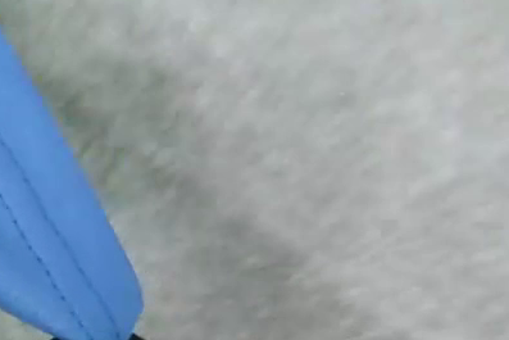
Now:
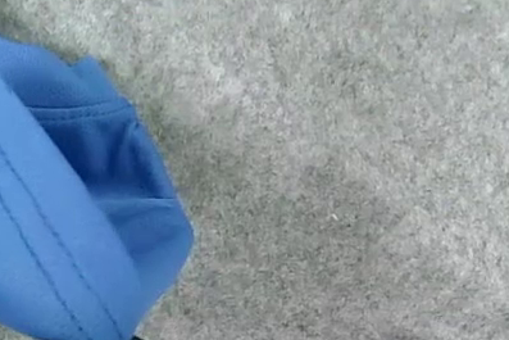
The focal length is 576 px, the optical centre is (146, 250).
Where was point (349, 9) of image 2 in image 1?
[250, 96]
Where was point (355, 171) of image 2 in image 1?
[265, 222]
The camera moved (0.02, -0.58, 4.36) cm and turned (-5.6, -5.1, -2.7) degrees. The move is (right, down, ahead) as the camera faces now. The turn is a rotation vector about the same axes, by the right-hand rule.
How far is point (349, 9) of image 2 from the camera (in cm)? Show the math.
In image 1: (250, 96)
Lens distortion: small
Without the rotation = (250, 96) rotated by (5.6, 5.1, 2.7) degrees = (317, 36)
Shift in x = 317 - 349 = -32 px
Pixels from centre = 317 - 146 = 171 px
Depth = (focal length * move right - pixels from centre * move ahead) / shift = (576 * 0.02 - 171 * 4.36) / (-32) = (11.52 - 745.56) / (-32) = -734.04 / (-32) = 22.9 cm
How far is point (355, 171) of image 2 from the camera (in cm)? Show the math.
In image 1: (265, 222)
Lens distortion: small
Without the rotation = (265, 222) rotated by (5.6, 5.1, 2.7) degrees = (324, 171)
Shift in x = 324 - 355 = -31 px
Pixels from centre = 324 - 146 = 178 px
Depth = (focal length * move right - pixels from centre * move ahead) / shift = (576 * 0.02 - 178 * 4.36) / (-31) = (11.52 - 776.08) / (-31) = -764.56 / (-31) = 24.7 cm
